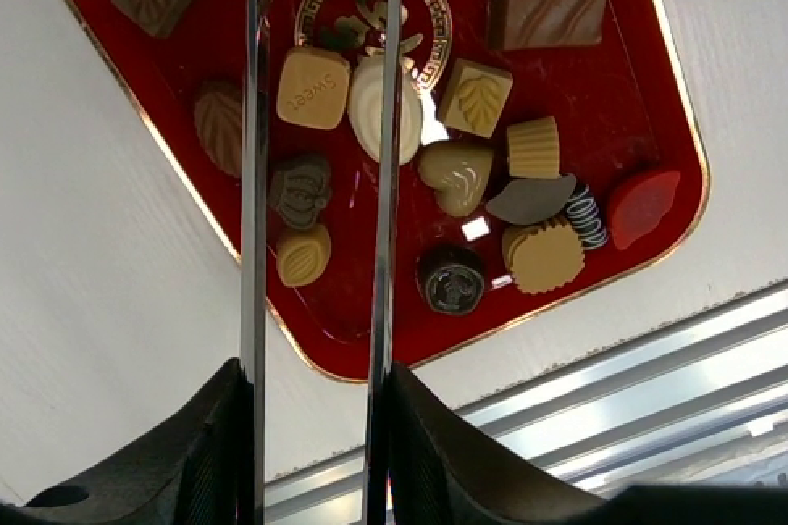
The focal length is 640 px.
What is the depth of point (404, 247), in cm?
25.9
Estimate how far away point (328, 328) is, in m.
0.28
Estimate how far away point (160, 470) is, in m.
0.08
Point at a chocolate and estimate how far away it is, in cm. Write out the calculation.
Position in the image: (456, 170)
Edge pixels: (443, 211), (461, 141)
Apparent size = sqrt((461 - 443)^2 + (211 - 141)^2) = 72 px
True size ≈ 2.7 cm
Distance from the camera = focal length * true size / apparent size = 640 * 2.7 / 72 = 24.0 cm
